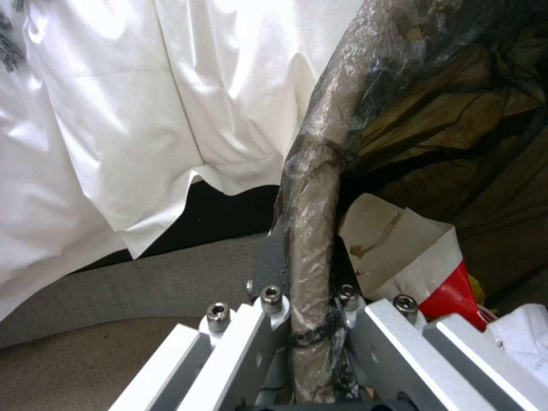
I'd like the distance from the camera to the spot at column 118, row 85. 26.4 cm.
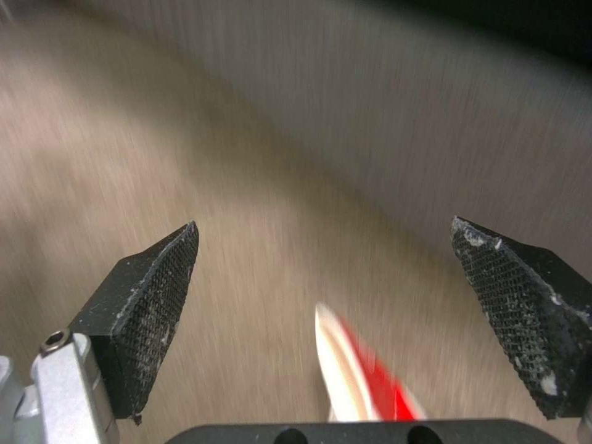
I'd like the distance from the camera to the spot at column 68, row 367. 6.4 cm.
